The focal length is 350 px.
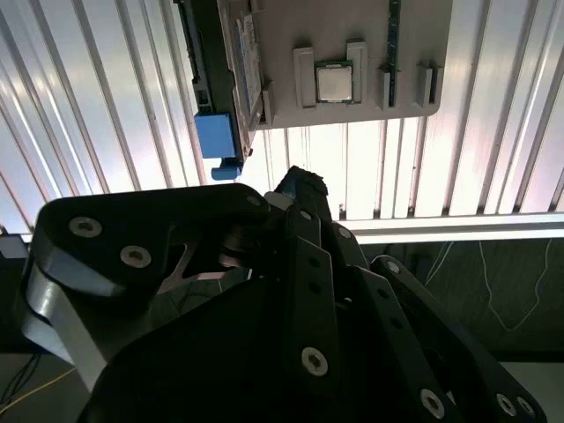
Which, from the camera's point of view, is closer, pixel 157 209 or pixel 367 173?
pixel 157 209

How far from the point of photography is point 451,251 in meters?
1.433

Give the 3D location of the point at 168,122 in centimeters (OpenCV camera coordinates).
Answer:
(-11.8, -9.2, 36.7)

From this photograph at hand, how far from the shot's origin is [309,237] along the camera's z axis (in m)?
0.114

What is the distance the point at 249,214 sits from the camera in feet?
0.359

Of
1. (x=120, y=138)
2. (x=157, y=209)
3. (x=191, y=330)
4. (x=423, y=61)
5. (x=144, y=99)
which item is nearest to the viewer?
(x=191, y=330)

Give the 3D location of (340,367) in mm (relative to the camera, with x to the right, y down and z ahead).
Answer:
(12, 31, 68)

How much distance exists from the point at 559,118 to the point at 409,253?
1166mm

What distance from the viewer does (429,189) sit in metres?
0.395

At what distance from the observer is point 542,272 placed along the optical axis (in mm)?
1469

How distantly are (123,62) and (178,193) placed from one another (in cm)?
30.0

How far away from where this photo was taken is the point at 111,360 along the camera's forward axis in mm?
59

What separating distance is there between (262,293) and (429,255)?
1.501 meters

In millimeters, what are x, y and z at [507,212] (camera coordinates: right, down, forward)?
(263, 5, 402)

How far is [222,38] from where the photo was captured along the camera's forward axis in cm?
18.1

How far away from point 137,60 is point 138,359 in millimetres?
346

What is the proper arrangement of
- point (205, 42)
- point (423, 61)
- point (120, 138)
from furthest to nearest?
1. point (120, 138)
2. point (423, 61)
3. point (205, 42)

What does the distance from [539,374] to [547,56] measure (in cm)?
206.3

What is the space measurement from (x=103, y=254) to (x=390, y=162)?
0.350 metres

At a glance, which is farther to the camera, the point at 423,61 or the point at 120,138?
the point at 120,138

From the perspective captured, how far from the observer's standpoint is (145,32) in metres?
0.322

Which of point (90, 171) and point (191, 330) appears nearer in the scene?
point (191, 330)

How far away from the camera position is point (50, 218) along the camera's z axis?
0.073m
